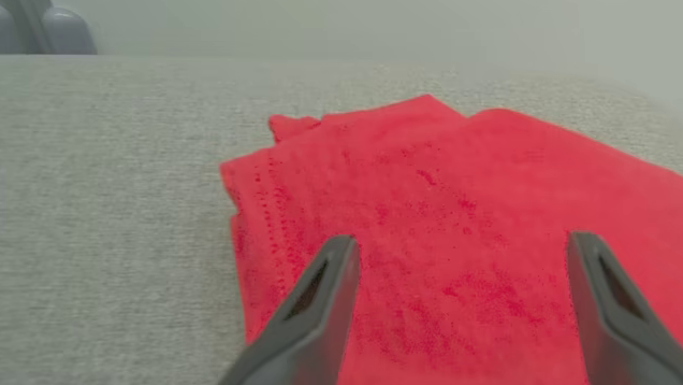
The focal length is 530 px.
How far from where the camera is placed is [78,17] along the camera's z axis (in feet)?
1.932

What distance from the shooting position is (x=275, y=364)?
0.264 ft

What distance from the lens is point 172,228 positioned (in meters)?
0.221

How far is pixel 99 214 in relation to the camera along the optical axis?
22.5 cm

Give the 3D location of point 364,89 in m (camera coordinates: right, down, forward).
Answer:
(0.014, -0.058, 0.304)

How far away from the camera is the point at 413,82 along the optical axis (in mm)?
315

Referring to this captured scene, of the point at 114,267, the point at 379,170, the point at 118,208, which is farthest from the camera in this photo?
the point at 118,208

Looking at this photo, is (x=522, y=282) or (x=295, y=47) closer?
(x=522, y=282)

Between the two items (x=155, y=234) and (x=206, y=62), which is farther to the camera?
(x=206, y=62)

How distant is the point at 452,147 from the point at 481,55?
1.532 feet

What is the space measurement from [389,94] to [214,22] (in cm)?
34.4

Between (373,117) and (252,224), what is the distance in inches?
2.13

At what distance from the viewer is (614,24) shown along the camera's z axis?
55.8cm

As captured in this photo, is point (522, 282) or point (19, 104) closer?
point (522, 282)

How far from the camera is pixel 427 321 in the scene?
0.450 ft

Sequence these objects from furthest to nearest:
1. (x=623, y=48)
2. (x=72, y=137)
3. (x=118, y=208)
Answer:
(x=623, y=48) → (x=72, y=137) → (x=118, y=208)

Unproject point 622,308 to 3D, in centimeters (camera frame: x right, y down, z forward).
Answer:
(4.6, 1.9, 8.0)

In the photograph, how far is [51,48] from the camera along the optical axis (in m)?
0.619

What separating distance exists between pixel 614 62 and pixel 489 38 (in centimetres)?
16.4

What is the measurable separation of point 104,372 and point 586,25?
57.4cm

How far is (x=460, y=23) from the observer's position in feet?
1.869

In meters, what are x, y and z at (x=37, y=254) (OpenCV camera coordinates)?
(-0.108, 0.023, 0.211)
